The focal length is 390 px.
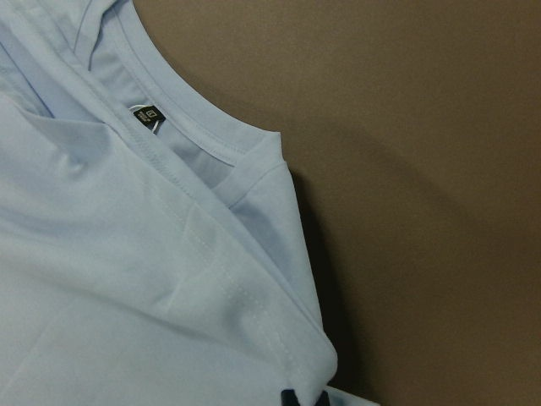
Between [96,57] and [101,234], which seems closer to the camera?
[101,234]

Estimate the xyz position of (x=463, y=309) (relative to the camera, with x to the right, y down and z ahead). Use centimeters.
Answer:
(9.8, 5.5, 19.9)

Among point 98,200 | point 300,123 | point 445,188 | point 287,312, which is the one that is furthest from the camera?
point 98,200

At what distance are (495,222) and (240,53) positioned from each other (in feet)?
0.572

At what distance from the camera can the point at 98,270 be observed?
23.9cm

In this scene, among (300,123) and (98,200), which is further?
(98,200)

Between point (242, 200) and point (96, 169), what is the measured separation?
10.4cm

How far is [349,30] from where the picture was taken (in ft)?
0.743

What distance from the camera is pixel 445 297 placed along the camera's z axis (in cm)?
20.2

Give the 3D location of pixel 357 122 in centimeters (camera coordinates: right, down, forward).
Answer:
(4.9, -4.5, 22.1)

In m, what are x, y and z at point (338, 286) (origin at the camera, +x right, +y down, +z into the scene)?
(0.037, 0.047, 0.216)

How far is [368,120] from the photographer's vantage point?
0.220 meters

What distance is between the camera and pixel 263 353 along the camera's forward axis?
0.609 ft

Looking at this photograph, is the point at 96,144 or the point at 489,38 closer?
the point at 489,38

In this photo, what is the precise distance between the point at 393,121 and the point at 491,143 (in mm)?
51

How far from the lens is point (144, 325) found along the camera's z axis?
22.1 centimetres

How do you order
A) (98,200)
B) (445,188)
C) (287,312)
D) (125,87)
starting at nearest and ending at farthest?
(287,312), (445,188), (98,200), (125,87)

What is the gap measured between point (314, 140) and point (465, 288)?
4.42 inches

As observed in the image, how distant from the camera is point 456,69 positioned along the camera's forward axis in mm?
210

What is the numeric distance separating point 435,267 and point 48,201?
9.60 inches

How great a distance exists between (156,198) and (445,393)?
0.634 feet

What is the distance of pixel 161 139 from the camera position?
0.260m

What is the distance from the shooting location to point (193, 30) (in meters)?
0.254
